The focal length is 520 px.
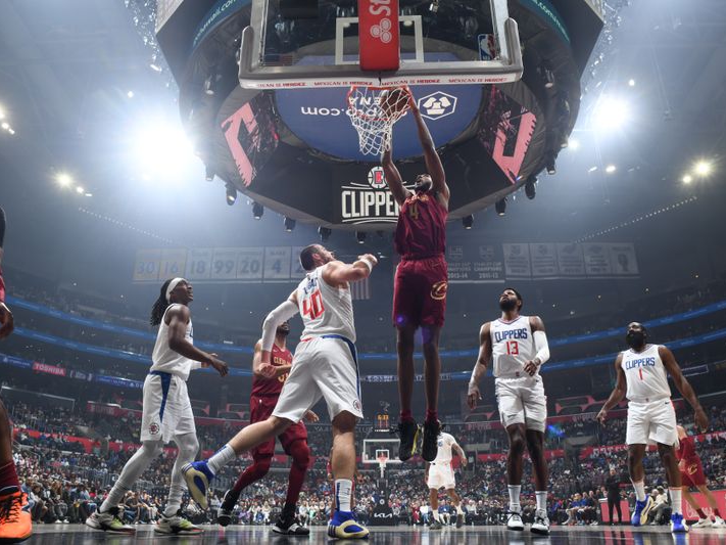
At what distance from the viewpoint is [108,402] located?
111ft

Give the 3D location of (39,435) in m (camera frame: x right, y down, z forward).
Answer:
(-15.74, 7.90, 25.51)

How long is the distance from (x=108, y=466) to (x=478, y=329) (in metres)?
25.6

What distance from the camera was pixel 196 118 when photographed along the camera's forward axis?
6985mm

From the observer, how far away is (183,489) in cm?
556

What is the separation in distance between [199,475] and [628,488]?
22187 mm

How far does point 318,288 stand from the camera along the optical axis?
440 cm

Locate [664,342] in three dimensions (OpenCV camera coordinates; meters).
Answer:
(19.89, 4.58, 33.81)

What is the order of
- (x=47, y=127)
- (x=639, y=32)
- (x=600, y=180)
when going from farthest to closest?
1. (x=600, y=180)
2. (x=47, y=127)
3. (x=639, y=32)

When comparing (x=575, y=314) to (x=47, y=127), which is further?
(x=575, y=314)

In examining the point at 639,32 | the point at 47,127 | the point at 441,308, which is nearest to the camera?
the point at 441,308

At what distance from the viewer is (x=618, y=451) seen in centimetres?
2856

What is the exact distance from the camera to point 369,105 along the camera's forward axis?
671cm

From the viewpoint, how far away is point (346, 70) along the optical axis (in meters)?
4.93

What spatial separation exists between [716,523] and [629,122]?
18.9 meters

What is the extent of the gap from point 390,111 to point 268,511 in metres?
18.5

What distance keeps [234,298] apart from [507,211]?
20.6 metres

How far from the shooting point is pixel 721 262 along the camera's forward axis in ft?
105

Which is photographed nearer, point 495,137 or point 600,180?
point 495,137

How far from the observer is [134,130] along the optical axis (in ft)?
76.1

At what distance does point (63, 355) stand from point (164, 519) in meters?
33.4

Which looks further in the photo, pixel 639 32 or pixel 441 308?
pixel 639 32

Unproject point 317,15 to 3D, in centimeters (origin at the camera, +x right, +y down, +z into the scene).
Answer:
(-50, -279, 566)
